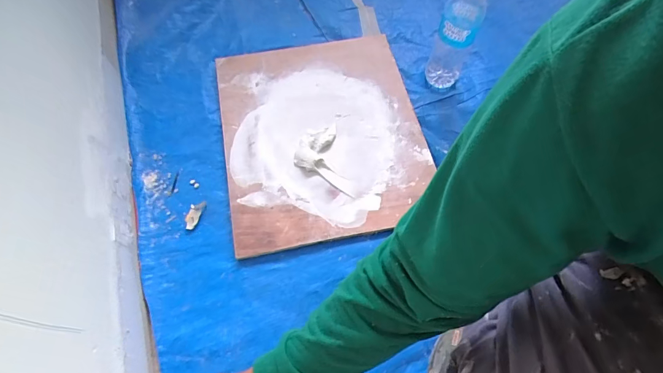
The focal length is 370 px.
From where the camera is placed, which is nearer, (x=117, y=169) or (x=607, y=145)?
(x=607, y=145)

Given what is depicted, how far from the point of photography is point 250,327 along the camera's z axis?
64.8 cm

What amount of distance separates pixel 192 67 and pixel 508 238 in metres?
0.902

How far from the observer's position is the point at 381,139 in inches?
32.27

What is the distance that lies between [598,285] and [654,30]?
0.824 ft

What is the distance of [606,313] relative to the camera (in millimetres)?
299

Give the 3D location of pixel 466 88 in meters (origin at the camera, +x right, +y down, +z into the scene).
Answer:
(0.319, -0.233, 0.878)

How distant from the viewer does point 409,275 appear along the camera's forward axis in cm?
35.1

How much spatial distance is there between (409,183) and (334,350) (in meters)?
0.421

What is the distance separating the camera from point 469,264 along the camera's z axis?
0.940 ft

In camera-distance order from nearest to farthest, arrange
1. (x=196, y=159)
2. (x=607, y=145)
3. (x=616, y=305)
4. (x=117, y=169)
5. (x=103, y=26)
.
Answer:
(x=607, y=145)
(x=616, y=305)
(x=117, y=169)
(x=196, y=159)
(x=103, y=26)

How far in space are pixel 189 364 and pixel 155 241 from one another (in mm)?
238

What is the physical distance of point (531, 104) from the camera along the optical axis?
0.193m

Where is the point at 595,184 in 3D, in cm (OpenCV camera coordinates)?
(12.5, -0.1, 17.5)

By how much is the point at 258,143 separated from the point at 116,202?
0.978ft

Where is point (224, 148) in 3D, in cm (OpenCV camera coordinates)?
(-23.3, -8.2, 81.3)

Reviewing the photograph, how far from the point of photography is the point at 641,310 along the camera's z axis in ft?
0.950

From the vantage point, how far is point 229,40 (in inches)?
39.05

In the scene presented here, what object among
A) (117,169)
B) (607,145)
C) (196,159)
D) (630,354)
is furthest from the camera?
(196,159)

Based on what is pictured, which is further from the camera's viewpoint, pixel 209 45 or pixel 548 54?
pixel 209 45

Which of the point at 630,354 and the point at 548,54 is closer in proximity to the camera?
the point at 548,54

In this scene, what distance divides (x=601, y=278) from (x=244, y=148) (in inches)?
26.19

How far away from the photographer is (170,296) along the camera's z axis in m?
0.673
